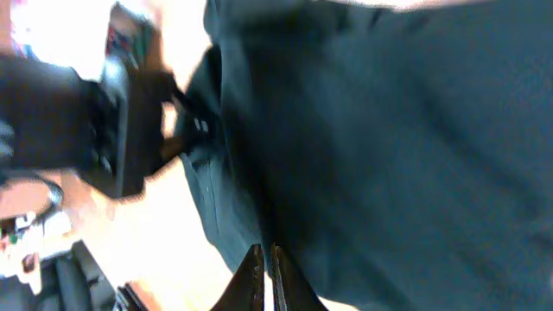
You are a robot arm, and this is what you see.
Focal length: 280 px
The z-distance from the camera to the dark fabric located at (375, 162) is 7.0 in.
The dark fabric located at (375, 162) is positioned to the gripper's right.
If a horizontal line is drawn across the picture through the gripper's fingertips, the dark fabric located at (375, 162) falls above it.
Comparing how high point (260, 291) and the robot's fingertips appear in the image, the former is lower.
